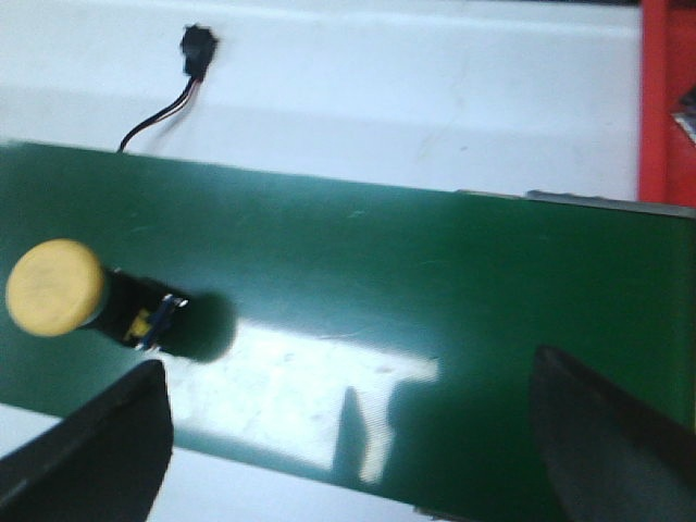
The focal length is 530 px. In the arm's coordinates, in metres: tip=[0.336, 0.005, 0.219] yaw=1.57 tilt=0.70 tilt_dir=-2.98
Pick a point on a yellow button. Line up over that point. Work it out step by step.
Yellow button: pixel (57, 280)
Spot straight below the gripper: (396, 413)
Error right in the picture: about -0.118 m
Error up in the picture: about 0.047 m
Picture right, in the arm's axes = (cos(yaw), sin(yaw)) = (cos(1.57), sin(1.57)) = (0.001, 1.000)
Picture up, in the arm's axes = (-sin(yaw), cos(yaw)) = (-1.000, 0.001)
Move = error right * picture right + error up * picture up = -0.118 * (0.001, 1.000) + 0.047 * (-1.000, 0.001) = (-0.047, -0.118) m
New position = tip + move = (0.336, 0.005) + (-0.047, -0.118) = (0.289, -0.113) m
Distance to move = sqrt((-0.047)^2 + (-0.118)^2) = 0.127 m
Lined up before the move (within 0.02 m)? 0.127 >= 0.02, so no
